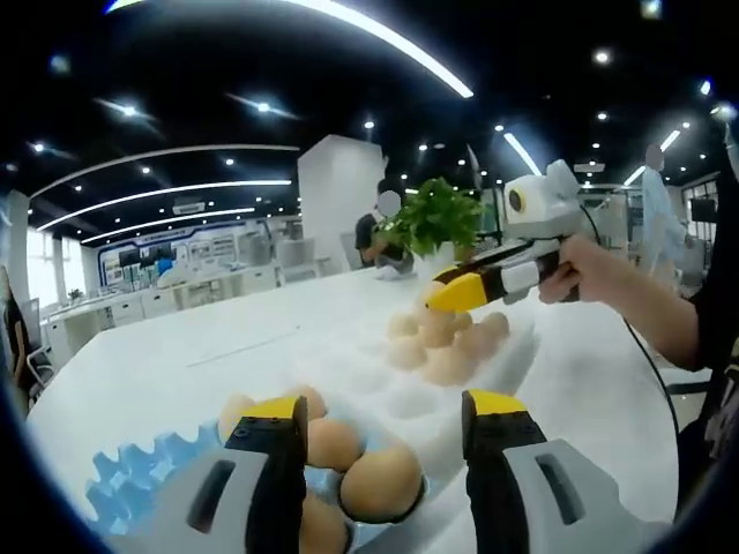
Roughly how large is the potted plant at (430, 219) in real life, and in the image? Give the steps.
Real size ≈ 24.3 cm
Edge pixels: (409, 195), (458, 250)
Size in pixels = √((458 − 409)² + (250 − 195)²) = 74 px
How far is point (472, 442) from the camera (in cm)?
7.6
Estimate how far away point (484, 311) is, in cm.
45.0
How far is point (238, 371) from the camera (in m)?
0.295
